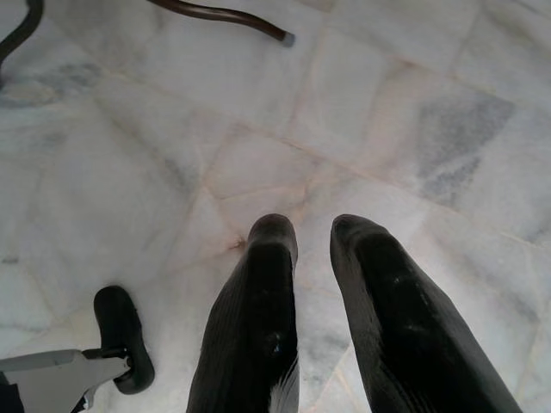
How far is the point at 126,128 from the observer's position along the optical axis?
28.11 inches

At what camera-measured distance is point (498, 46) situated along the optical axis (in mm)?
734

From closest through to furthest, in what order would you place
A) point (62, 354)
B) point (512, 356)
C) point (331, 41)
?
1. point (62, 354)
2. point (512, 356)
3. point (331, 41)

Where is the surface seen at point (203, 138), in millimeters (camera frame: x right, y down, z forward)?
(-148, -134, 702)

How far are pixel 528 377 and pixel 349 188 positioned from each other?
0.461 metres

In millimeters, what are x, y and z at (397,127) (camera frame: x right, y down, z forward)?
(241, -155, 695)

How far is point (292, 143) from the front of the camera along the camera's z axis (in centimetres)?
69.4

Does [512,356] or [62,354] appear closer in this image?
[62,354]

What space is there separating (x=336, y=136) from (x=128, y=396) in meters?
0.628

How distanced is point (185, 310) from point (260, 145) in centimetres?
34.8

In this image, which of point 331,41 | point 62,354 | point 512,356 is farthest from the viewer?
point 331,41

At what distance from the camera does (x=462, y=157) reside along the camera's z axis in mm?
684

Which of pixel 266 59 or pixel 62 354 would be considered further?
pixel 266 59

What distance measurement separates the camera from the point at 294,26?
73.7 cm

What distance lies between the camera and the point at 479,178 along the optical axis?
677mm

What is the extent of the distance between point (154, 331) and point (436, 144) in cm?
65.4

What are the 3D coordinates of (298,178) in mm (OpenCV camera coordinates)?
(42, -52, 683)

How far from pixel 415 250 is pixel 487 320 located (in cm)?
17.9

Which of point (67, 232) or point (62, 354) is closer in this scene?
point (62, 354)

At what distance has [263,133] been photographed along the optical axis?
69.9cm

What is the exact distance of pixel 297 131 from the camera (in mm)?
698

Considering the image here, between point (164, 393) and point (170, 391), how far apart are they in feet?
0.038

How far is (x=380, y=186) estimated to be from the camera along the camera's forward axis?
679 mm
